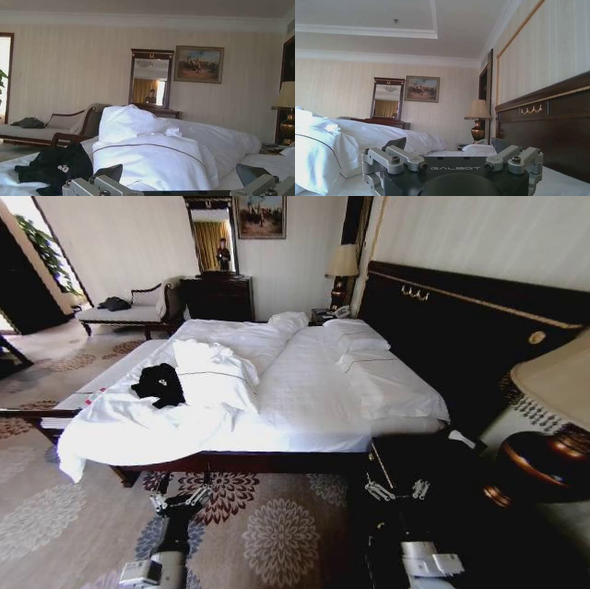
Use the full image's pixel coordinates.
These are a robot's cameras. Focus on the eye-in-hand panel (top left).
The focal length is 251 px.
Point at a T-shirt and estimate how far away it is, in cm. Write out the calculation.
Location: (55, 169)
Endpoints: (34, 182), (86, 152)
Size in pixels = √((86 − 34)² + (182 − 152)²) = 60 px
Actual size ≈ 23.3 cm
Distance = focal length × actual size ÷ size in pixels = 251 × 23.3 ÷ 60 = 97.5 cm
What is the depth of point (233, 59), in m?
4.06
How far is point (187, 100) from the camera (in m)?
4.17
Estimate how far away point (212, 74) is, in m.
4.10
